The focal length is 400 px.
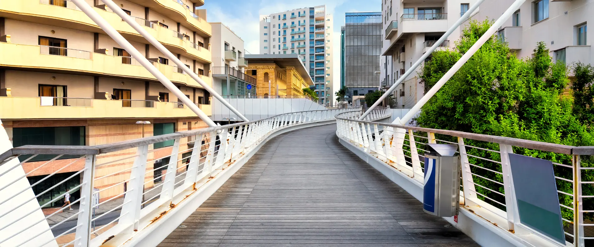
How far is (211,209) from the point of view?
5586mm

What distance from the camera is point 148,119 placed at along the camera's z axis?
87.0 feet

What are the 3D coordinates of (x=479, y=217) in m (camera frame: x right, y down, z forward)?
(1.87, 0.96, 4.12)

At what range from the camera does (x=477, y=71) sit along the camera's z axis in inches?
687

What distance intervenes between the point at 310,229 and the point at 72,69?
2071cm

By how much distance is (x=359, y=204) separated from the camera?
5875 mm

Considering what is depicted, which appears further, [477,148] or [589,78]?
[589,78]

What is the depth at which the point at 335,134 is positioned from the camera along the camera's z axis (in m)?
23.4

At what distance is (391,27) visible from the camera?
143 feet

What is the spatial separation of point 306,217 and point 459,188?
6.22 feet

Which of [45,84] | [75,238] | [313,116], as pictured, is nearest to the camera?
[75,238]

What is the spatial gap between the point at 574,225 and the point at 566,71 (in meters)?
21.1

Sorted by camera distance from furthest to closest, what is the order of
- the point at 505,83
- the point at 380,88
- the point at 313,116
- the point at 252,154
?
the point at 380,88 → the point at 313,116 → the point at 505,83 → the point at 252,154

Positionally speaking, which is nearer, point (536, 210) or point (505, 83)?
point (536, 210)

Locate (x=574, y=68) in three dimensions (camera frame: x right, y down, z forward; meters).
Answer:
(13.87, -2.78, 20.16)

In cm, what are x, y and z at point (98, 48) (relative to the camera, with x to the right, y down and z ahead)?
(-1184, -452, 2406)

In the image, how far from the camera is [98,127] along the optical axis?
2281 centimetres

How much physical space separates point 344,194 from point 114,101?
2012 centimetres

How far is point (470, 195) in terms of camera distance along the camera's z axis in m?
4.62

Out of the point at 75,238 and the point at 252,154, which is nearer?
the point at 75,238

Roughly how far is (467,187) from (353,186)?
2.79 meters

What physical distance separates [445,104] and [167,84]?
44.4ft

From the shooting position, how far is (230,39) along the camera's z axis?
46.1m
